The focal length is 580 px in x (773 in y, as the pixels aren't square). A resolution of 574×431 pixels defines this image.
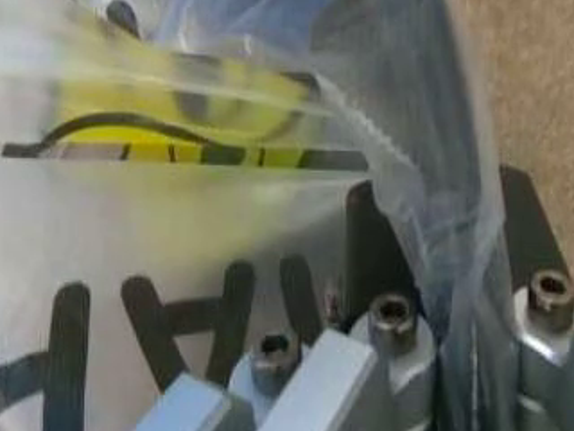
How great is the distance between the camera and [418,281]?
0.098 metres

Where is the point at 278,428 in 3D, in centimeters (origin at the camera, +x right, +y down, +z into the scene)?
(-0.1, 1.9, 7.3)

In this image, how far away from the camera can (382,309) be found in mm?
93

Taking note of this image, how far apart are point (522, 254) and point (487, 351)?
1.5cm

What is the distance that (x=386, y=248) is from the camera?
0.105 m

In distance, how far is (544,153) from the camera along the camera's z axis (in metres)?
0.372

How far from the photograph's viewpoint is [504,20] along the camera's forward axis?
39.5 centimetres

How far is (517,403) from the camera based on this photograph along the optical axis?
0.295 feet

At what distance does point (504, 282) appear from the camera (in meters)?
0.092

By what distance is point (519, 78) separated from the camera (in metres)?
0.385

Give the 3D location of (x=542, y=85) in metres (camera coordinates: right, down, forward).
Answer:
(0.175, -0.066, 0.375)

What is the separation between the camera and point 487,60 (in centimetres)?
40.0

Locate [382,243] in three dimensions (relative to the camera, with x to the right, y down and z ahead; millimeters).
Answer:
(18, 4, 106)
